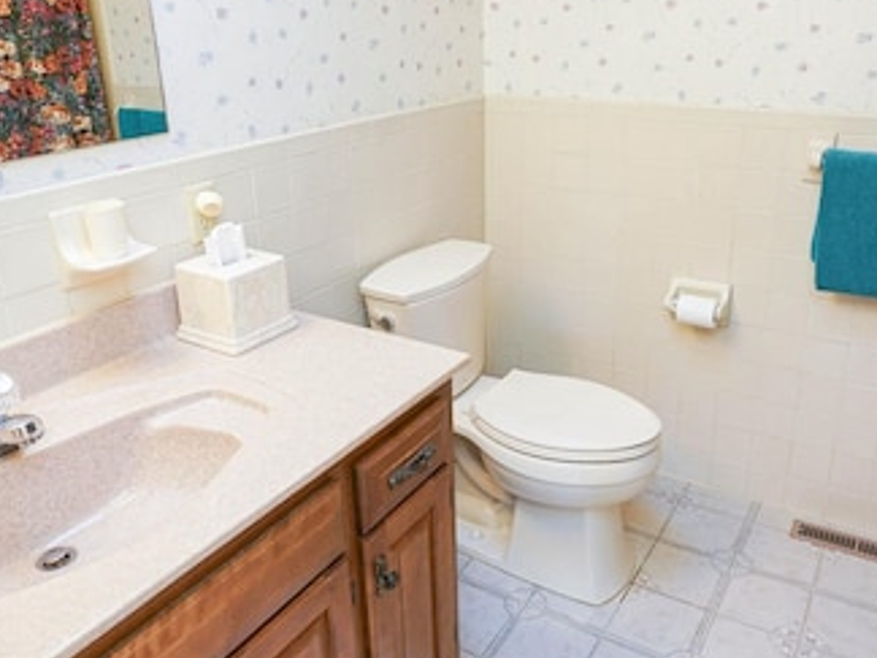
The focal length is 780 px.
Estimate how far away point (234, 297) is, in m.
1.419
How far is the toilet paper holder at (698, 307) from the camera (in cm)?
211.9
